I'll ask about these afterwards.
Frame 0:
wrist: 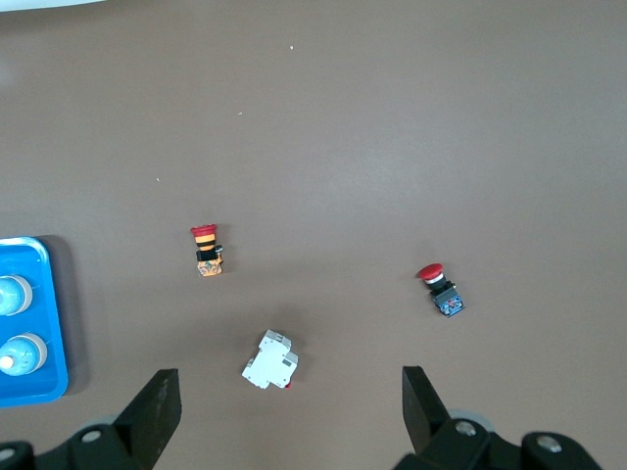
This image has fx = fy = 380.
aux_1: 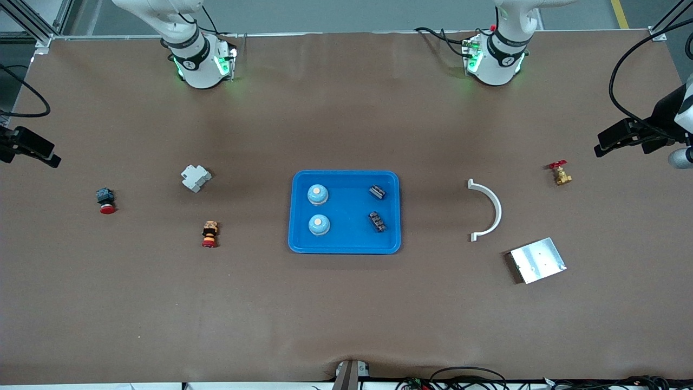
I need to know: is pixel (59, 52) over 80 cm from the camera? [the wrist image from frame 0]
no
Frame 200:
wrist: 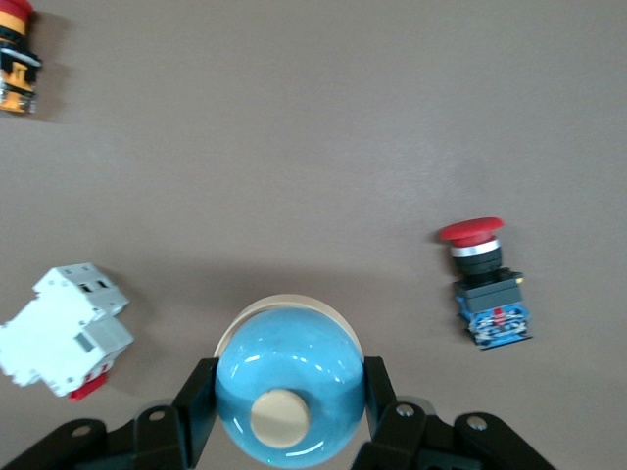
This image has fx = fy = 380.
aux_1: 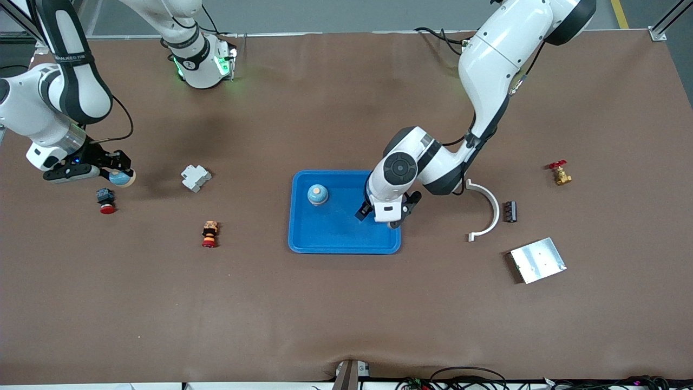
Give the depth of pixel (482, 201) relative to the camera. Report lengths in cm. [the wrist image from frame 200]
approx. 25.6 cm
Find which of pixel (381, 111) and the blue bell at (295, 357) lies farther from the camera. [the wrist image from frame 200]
pixel (381, 111)
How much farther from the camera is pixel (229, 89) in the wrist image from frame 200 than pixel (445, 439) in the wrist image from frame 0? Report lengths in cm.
16.8 cm
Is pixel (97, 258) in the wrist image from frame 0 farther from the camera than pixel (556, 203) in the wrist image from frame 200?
yes
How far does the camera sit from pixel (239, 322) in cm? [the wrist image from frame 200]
approx. 15.7 cm
